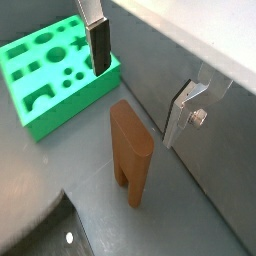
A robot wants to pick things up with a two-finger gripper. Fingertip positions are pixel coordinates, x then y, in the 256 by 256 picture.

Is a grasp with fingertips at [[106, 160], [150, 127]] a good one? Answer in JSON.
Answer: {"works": true}

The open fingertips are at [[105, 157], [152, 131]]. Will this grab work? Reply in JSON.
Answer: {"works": true}

